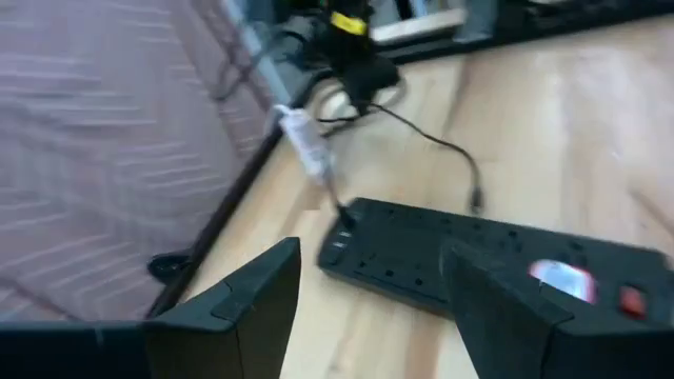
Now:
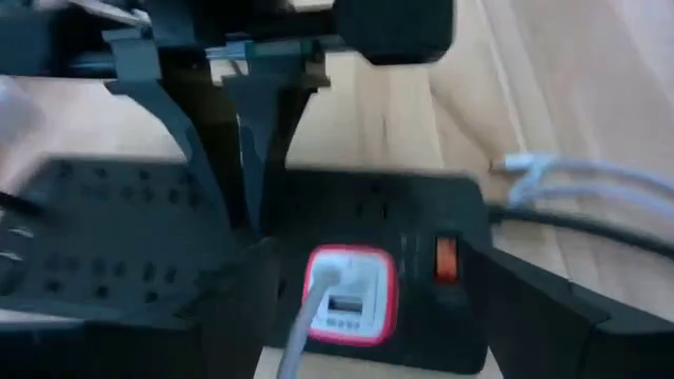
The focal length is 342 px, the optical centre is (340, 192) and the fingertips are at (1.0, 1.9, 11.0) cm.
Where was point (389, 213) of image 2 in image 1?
[588, 264]
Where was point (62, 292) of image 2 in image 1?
[365, 268]
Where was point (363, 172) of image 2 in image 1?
[566, 234]
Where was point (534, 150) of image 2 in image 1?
out of view
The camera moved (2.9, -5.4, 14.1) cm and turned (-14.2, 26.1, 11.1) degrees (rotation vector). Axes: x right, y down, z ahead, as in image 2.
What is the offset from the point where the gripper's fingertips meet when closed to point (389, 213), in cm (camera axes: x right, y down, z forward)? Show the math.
Match in image 1: (588, 264)
Lens distortion: small
With the camera's turn undone = (588, 264) rotated by (14.2, -26.1, -11.1) degrees = (399, 146)
Shift in y = 146 - 213 = -67 px
Pixels from centre = 146 - 192 = -46 px
Depth = (focal length * move down - pixels from centre * move ahead) / shift = (342 * (-5.4) - (-46) * 14.1) / (-67) = (-1846.8 - (-648.6)) / (-67) = -1198.2 / (-67) = 17.9 cm
Right of the camera = (x - centre x) * depth / focal length = (389 - 340) * 17.9 / 342 = 2.6 cm
Down from the camera = (y - centre y) * depth / focal length = (213 - 192) * 17.9 / 342 = 1.1 cm
Offset = (right, down, depth) - fingertips = (2.6, 1.1, 17.9) - (1.0, 1.9, 11.0) = (1.6, -0.8, 6.9) cm
Between the fingers? no
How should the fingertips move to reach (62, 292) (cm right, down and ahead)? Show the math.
Match in image 1: (365, 268)
Lens distortion: small
With the camera's turn undone = (365, 268) rotated by (14.2, -26.1, -11.1) degrees = (211, 193)
Shift in x = 211 - 62 = 149 px
Pixels from centre = 211 - 340 = -129 px
Depth = (focal length * move right - pixels from centre * move ahead) / shift = (342 * 2.9 - (-129) * 14.1) / 149 = (991.8 - (-1818.9)) / 149 = 2810.7 / 149 = 18.9 cm
Right of the camera: about -15.5 cm
Down from the camera: about 5.6 cm
Offset = (right, down, depth) - fingertips = (-15.5, 5.6, 18.9) - (1.0, 1.9, 11.0) = (-16.5, 3.7, 7.9) cm
Between the fingers? no
